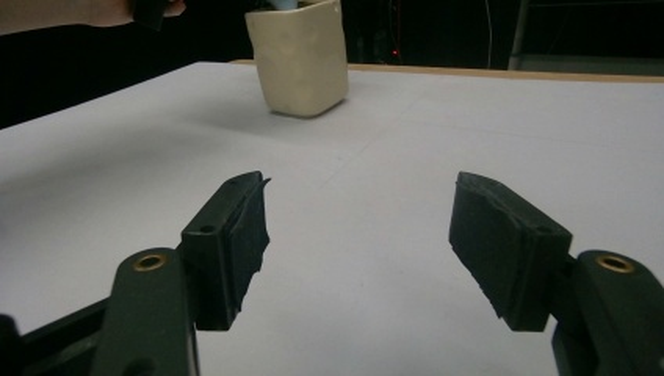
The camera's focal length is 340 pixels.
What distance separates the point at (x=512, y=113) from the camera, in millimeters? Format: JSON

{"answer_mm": 319}

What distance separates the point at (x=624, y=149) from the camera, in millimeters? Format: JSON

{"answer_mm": 245}

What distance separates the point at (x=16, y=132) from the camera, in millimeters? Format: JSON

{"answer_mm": 456}

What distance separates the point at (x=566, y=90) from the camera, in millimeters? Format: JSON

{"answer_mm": 350}

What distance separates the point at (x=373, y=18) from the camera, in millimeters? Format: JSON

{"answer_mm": 1902}

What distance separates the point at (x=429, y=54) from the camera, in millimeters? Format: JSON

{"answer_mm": 1782}

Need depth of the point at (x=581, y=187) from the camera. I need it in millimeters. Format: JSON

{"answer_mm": 218}

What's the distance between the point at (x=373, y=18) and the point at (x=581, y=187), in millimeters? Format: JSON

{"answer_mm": 1936}

